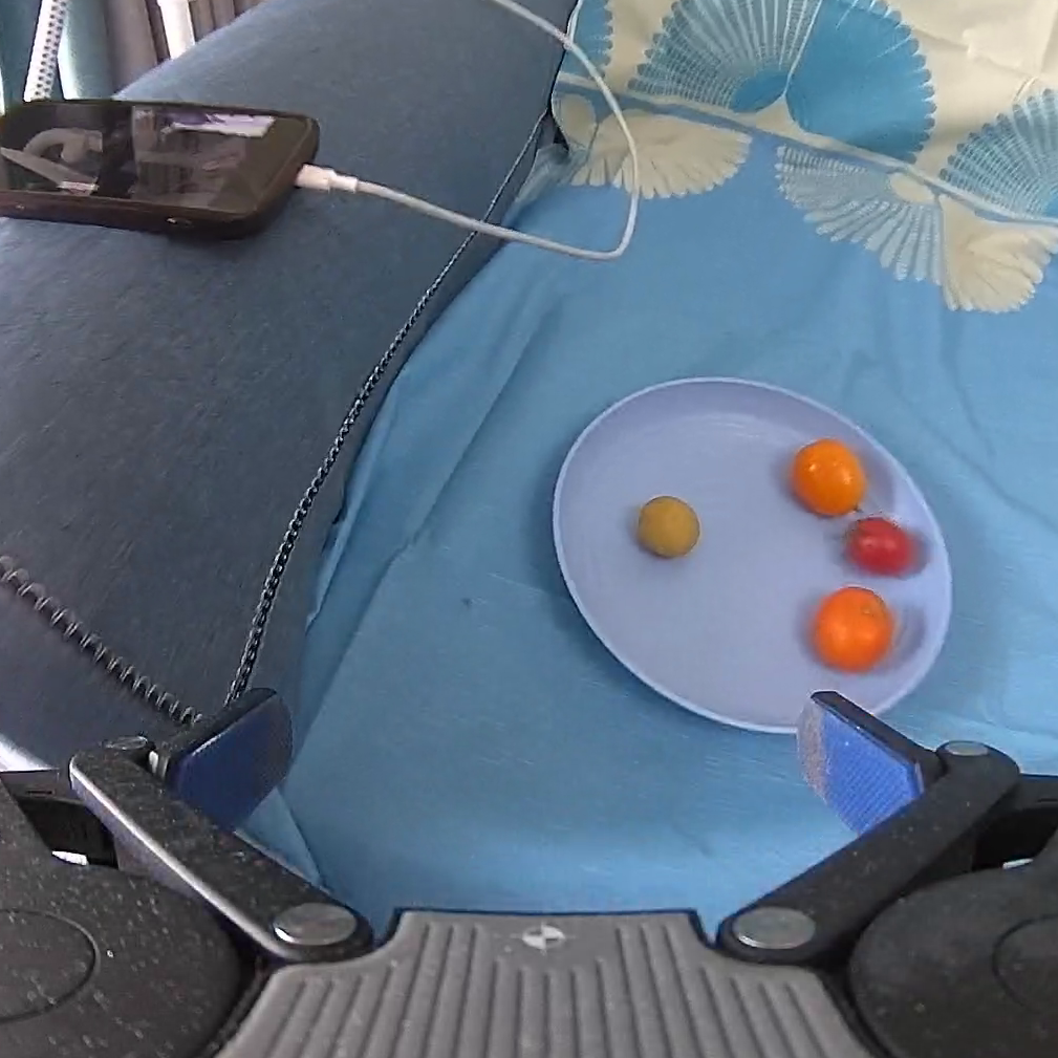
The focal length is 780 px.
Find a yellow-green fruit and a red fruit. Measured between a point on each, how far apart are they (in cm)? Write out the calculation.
Yellow-green fruit: pixel (667, 527), depth: about 34.2 cm
Red fruit: pixel (882, 545), depth: about 34.2 cm
Offset in the image plane: about 10.4 cm
Depth offset = 34.2 - 34.2 = 0.0 cm
Straight-line distance = sqrt(offset in the image plane^2 + depth offset^2) = sqrt(10.4^2 + 0.0^2) = 10.4 cm
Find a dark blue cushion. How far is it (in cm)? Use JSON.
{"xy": [101, 396], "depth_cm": 20.9}
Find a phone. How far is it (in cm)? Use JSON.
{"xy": [132, 166], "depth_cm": 23.9}
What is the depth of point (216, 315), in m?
0.243
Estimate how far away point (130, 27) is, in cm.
60.7
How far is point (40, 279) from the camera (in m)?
0.214
